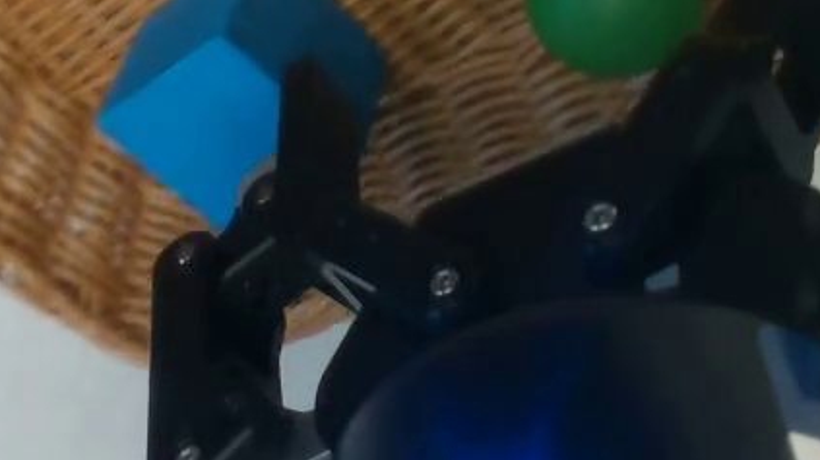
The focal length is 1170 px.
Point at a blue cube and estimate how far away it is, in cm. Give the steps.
Pixel: (190, 107)
Endpoints: (155, 177), (332, 0)
Apparent size = sqrt((332 - 155)^2 + (177 - 0)^2) = 250 px
Real size ≈ 6.7 cm
Distance = focal length * real size / apparent size = 1170 * 6.7 / 250 = 31.4 cm
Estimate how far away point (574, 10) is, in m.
0.270
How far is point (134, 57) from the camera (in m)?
0.316
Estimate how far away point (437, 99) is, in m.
0.338
